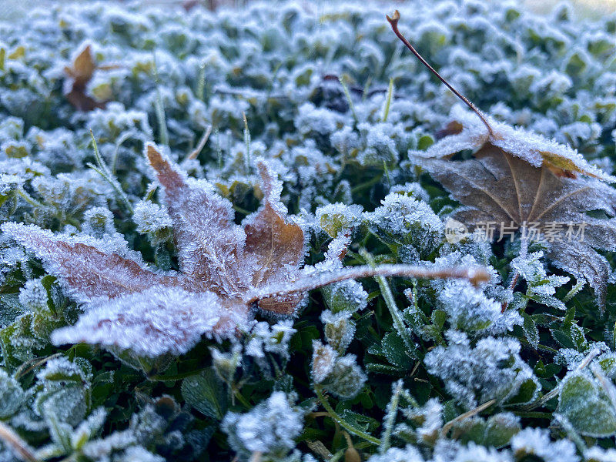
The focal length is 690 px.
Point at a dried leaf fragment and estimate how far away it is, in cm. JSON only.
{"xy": [82, 81], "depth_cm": 25.3}
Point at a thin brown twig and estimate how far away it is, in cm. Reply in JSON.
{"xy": [362, 274], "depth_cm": 14.4}
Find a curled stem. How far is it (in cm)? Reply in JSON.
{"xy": [433, 70], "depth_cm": 17.3}
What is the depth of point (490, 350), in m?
0.14
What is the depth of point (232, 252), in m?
0.17
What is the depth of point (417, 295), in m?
0.17
